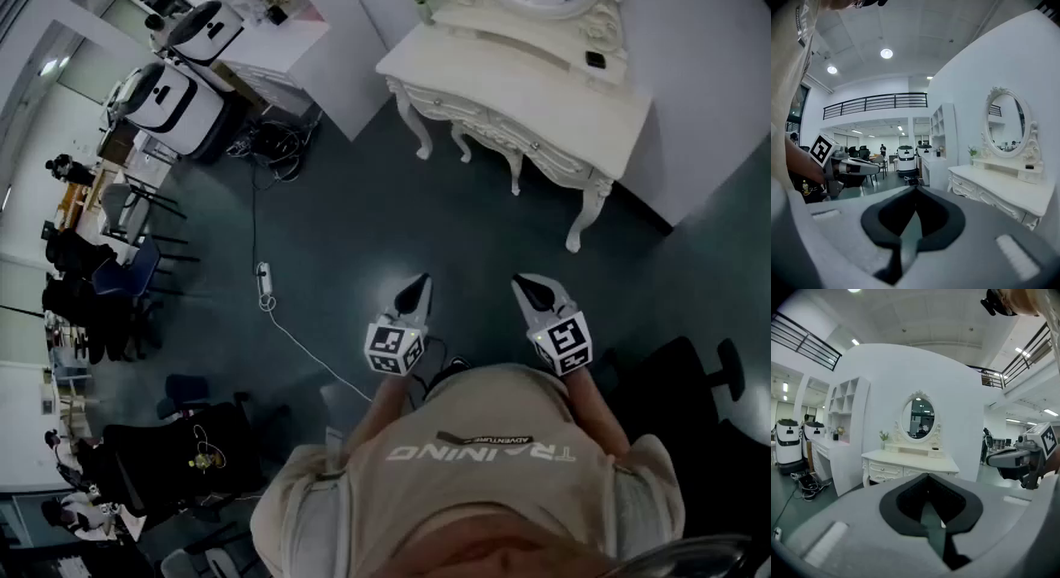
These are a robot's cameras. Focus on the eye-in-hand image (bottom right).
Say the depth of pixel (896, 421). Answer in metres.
Around 1.220 m
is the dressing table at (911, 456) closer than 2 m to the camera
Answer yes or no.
Yes
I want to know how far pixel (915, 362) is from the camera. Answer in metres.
Around 1.200 m
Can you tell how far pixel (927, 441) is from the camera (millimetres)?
Around 1121 mm
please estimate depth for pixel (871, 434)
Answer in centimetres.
Around 143.7 cm
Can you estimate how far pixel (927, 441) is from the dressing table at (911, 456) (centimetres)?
Around 28.2 cm
